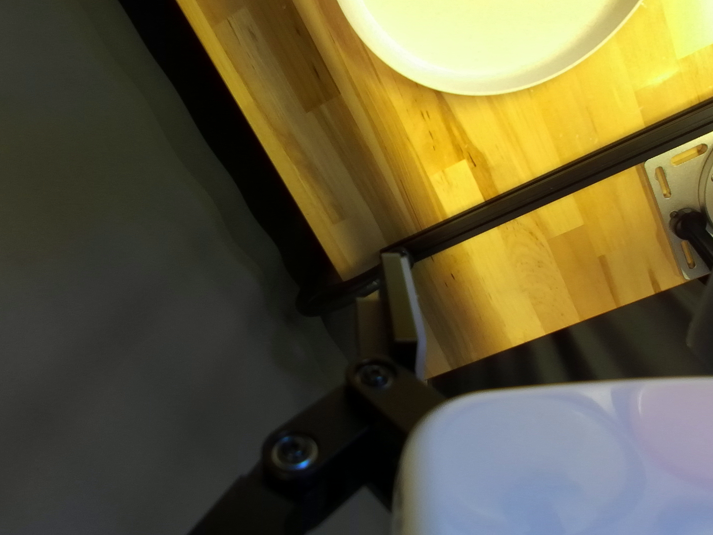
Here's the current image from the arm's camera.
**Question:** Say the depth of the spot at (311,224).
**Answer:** about 50.0 centimeters

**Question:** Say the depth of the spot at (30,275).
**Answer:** about 32.0 centimeters

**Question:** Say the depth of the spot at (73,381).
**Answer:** about 31.6 centimeters

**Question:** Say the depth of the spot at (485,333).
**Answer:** about 53.4 centimeters

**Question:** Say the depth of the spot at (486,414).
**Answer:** about 7.4 centimeters

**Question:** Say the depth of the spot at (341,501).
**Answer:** about 10.0 centimeters

